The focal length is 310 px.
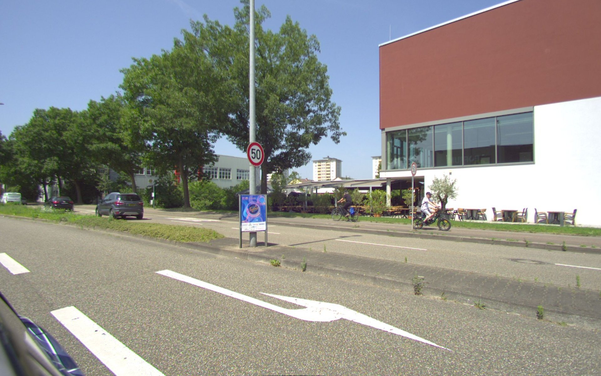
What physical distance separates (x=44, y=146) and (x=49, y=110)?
25.3 ft

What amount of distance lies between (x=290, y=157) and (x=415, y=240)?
1388 cm

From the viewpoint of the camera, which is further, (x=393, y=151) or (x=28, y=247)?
(x=393, y=151)

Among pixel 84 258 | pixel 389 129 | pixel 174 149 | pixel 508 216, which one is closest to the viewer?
pixel 84 258

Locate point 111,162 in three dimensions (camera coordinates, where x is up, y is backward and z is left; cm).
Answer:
(299, -3984, 2355)

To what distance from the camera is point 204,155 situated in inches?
1277

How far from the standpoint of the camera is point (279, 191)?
2906 centimetres

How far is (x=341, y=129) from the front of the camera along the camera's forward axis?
23075mm

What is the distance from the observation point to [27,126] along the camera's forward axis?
50.9 metres

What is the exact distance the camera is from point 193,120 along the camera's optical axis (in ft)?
64.5

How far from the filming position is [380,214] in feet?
73.9

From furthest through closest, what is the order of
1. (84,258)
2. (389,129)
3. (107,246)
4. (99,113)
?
(99,113) > (389,129) > (107,246) > (84,258)

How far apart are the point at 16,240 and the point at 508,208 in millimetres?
25344

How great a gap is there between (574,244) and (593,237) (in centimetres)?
225

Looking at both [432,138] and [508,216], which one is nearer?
[508,216]

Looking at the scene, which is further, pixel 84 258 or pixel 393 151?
pixel 393 151

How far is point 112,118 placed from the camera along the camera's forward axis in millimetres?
37499

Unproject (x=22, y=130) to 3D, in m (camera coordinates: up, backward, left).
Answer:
(8.83, -50.19, 44.02)

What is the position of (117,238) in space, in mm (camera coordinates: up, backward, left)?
(-1686, -10526, 6013)

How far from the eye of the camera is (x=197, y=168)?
1202 inches

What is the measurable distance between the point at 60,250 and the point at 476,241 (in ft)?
43.9

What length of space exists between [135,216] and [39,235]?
19.5 ft

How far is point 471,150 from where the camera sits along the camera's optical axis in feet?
93.1
